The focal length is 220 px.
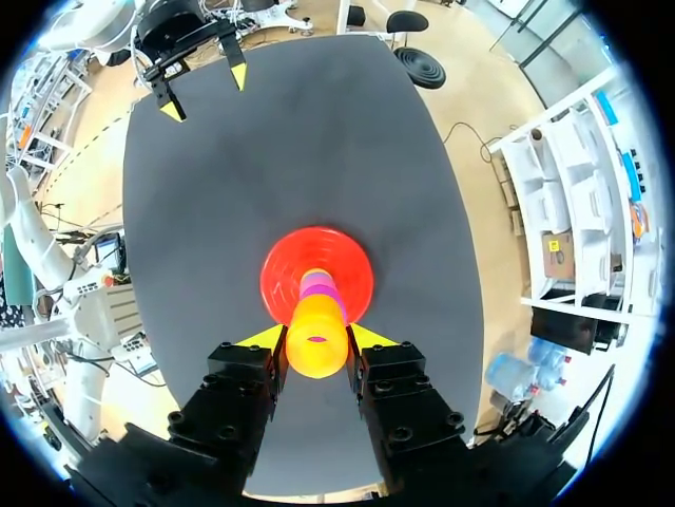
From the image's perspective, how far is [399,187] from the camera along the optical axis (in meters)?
0.348

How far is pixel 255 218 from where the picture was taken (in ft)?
1.121

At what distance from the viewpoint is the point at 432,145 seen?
35.2cm

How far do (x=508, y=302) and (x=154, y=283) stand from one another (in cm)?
177.0

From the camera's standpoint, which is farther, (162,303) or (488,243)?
(488,243)

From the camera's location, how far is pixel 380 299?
34.1 cm

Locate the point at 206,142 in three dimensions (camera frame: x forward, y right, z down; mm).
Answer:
(344, -223, -197)

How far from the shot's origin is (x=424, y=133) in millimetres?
353

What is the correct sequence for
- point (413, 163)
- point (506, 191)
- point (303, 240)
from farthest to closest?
point (506, 191) → point (413, 163) → point (303, 240)

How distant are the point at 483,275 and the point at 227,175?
1389 millimetres

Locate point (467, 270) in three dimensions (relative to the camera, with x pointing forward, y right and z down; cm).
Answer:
(34.6, 26.0, 4.4)

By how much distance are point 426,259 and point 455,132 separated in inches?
49.60

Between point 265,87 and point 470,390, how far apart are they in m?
0.774

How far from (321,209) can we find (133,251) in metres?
0.394

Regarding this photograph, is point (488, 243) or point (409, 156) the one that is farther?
point (488, 243)

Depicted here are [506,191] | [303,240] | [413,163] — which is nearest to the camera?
[303,240]

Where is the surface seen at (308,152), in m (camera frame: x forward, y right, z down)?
(0.347, -0.027, -0.156)

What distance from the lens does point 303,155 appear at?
0.347 metres

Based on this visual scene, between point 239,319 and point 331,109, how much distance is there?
1.311ft

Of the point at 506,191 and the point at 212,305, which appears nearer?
the point at 212,305

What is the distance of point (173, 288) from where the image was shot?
0.334 metres

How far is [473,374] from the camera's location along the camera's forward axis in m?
0.339

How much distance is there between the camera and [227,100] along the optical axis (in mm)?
347
